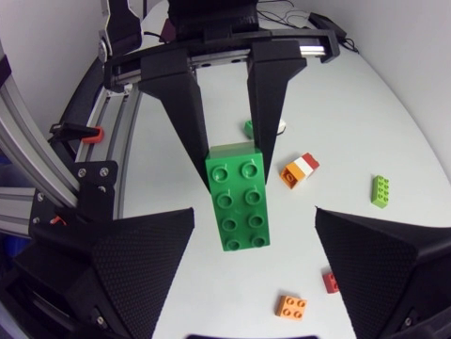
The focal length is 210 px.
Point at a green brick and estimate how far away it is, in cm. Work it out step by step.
Pixel: (233, 160)
Edge pixels: (213, 199), (265, 193)
Size in the image = √((265 - 213)² + (199 - 193)²) = 52 px
True size ≈ 2.9 cm
Depth = focal length · true size / size in the image = 210 · 2.9 / 52 = 11.7 cm
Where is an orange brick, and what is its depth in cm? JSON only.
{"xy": [291, 305], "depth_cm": 22.7}
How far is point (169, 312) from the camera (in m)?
0.202
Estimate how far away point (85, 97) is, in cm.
125.0
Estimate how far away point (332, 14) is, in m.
1.016
